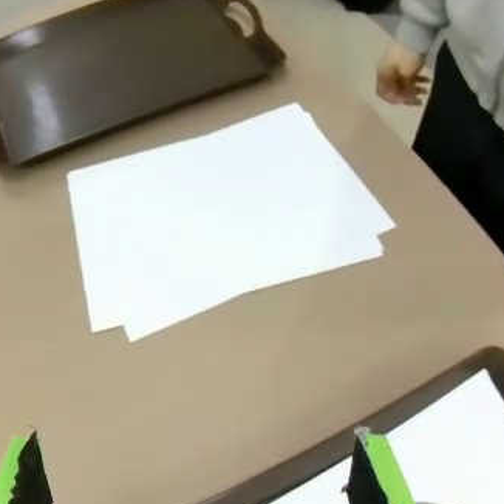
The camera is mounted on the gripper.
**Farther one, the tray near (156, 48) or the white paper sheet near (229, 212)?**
The tray

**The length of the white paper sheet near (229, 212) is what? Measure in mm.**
Approx. 315 millimeters

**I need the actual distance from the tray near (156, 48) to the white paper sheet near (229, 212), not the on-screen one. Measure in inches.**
Approx. 12.3 inches

